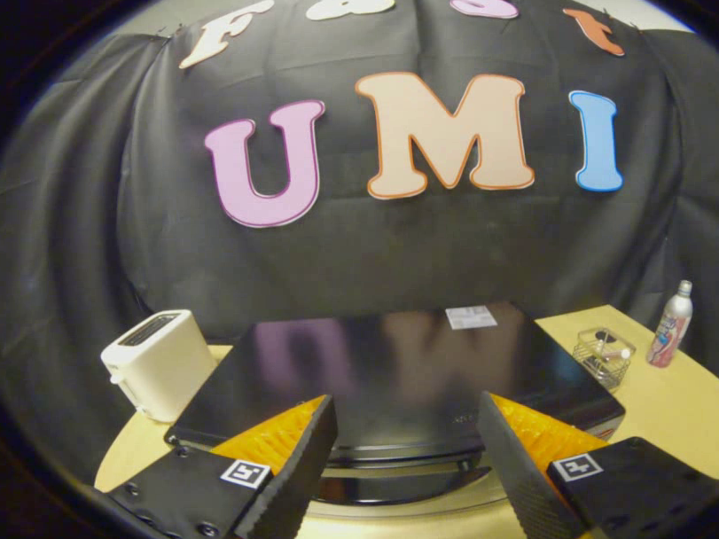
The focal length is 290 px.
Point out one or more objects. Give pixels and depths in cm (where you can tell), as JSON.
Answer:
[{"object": "slim white spray bottle", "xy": [670, 324]}, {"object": "clear wire basket", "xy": [604, 355]}, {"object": "glossy black box-shaped toaster oven", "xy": [394, 371], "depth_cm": 23.2}, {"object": "white plastic two-slot toaster", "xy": [157, 363]}, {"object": "pale yellow wooden table", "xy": [688, 417]}]

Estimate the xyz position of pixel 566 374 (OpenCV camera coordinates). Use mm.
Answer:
(164, 97, 175)

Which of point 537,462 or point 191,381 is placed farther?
point 191,381

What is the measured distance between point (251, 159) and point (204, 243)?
254 millimetres

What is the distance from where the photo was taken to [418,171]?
0.532 metres

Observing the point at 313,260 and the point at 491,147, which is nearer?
the point at 491,147

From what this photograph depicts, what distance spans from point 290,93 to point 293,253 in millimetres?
407

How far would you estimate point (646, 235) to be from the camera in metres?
0.503

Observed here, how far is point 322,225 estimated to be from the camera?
59.6 centimetres

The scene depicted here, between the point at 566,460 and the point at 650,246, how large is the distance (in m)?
0.896

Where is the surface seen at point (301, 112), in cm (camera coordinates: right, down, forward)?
(-13.4, -37.1, 51.2)

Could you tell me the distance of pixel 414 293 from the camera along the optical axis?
627 mm

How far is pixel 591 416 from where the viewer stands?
12.3 cm

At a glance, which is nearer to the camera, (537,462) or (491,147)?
(537,462)

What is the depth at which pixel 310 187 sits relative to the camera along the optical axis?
57.0 cm

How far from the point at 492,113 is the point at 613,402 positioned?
59.5 cm

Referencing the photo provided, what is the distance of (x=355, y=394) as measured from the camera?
208mm

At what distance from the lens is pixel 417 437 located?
153 millimetres
